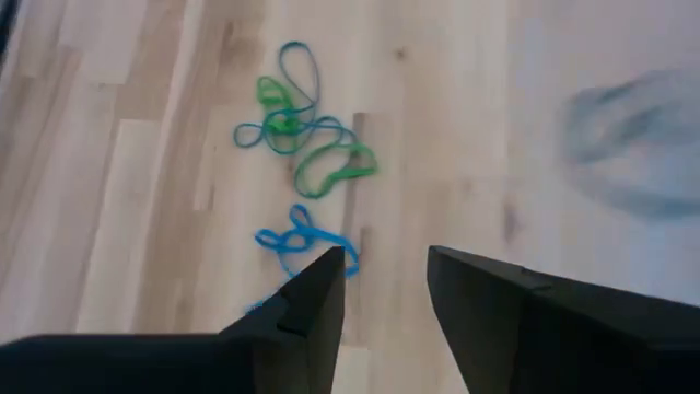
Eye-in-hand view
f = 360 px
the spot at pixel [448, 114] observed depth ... 308 millimeters.
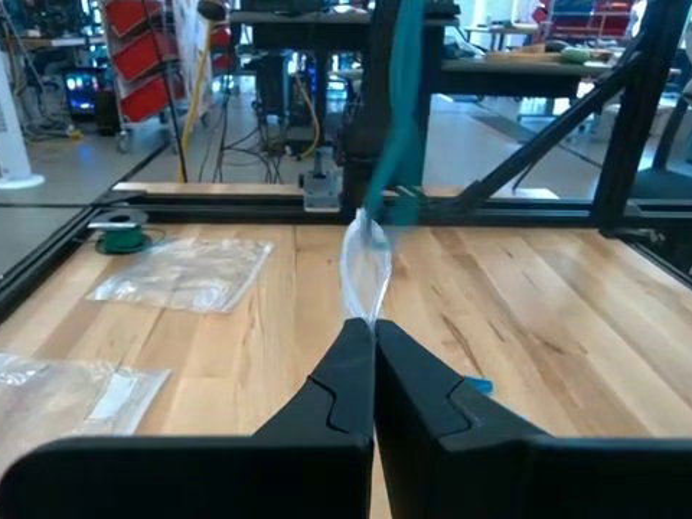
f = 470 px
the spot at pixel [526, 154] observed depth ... 652 millimeters.
